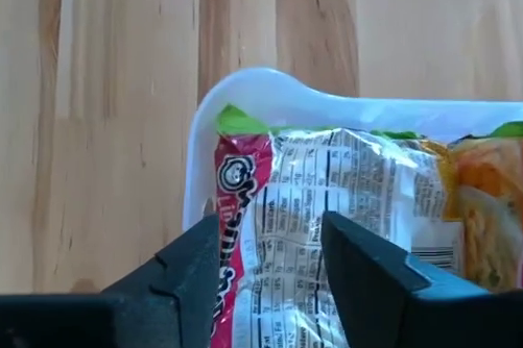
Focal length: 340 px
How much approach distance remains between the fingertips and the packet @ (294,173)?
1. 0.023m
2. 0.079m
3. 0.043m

1

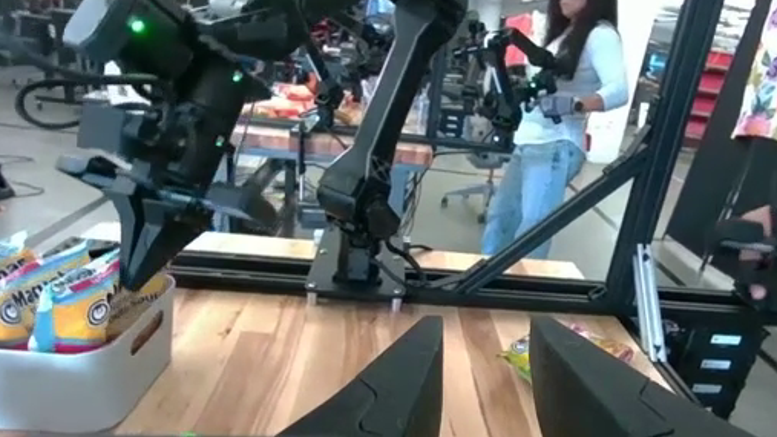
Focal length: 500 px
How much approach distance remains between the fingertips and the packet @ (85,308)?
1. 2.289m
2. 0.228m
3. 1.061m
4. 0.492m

2

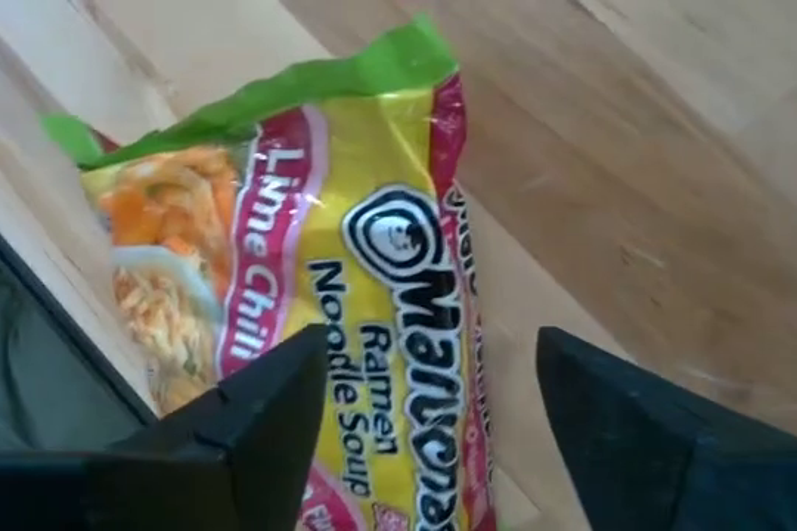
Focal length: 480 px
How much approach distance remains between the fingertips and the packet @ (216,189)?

0.021m.

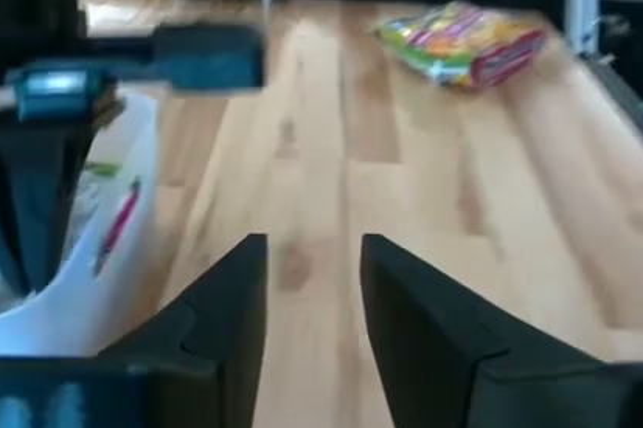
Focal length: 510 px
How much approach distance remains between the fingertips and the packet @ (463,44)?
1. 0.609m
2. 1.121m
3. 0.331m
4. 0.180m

3

